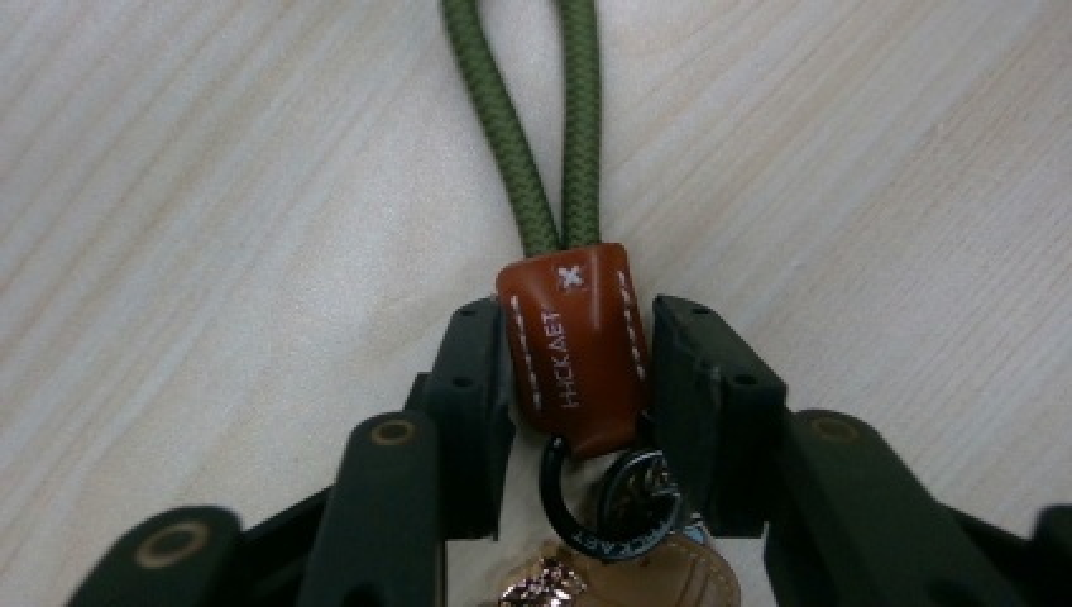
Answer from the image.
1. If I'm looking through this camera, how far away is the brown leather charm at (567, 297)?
The brown leather charm at (567, 297) lies at roughly 8.7 centimetres from the camera.
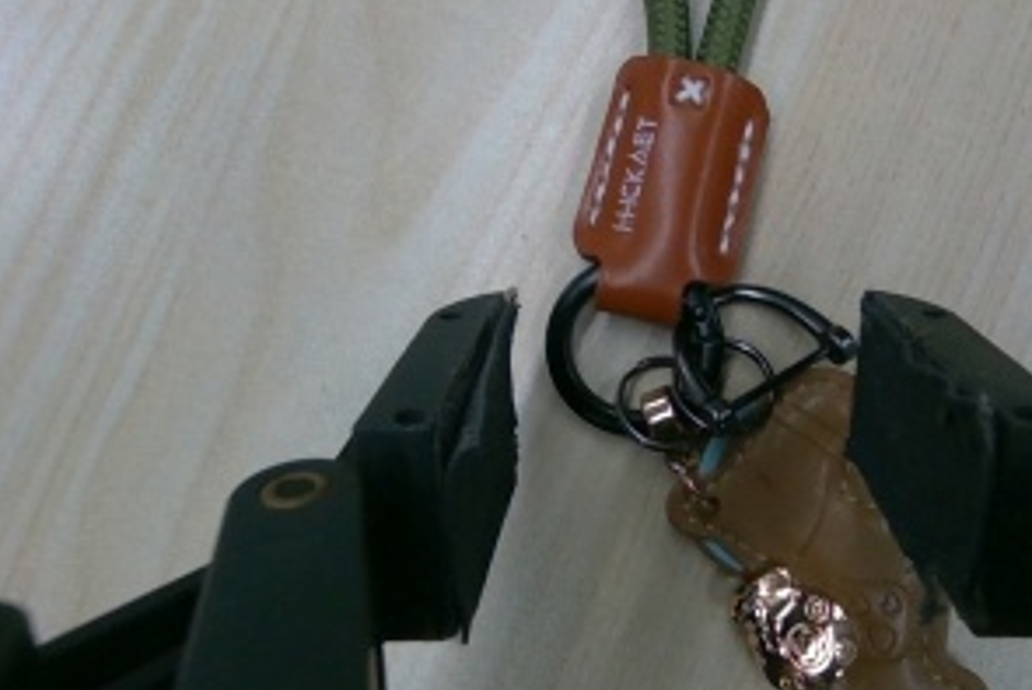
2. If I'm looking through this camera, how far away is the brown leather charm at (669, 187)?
The brown leather charm at (669, 187) lies at roughly 11.1 centimetres from the camera.
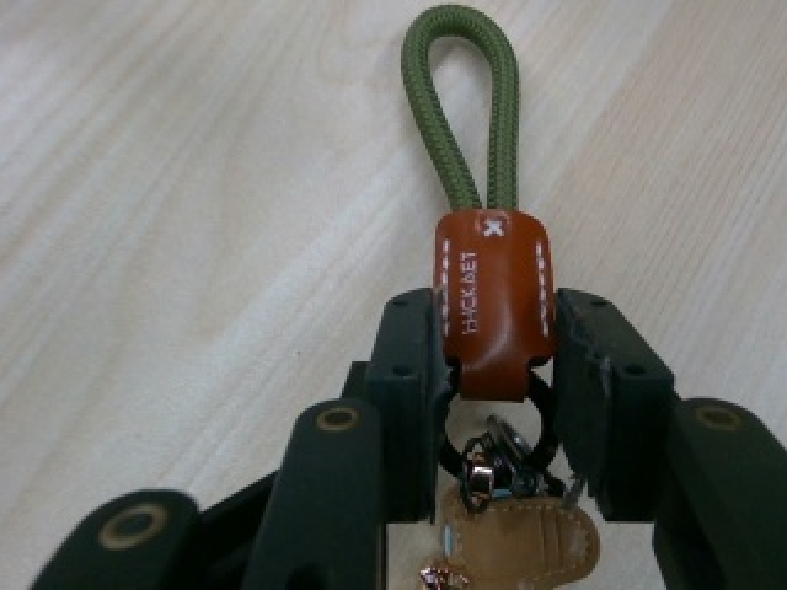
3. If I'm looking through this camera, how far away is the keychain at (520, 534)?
The keychain at (520, 534) lies at roughly 8.9 centimetres from the camera.
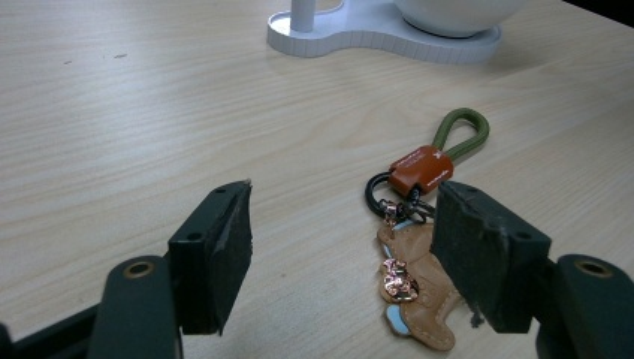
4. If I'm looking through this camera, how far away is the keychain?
The keychain lies at roughly 13.2 centimetres from the camera.
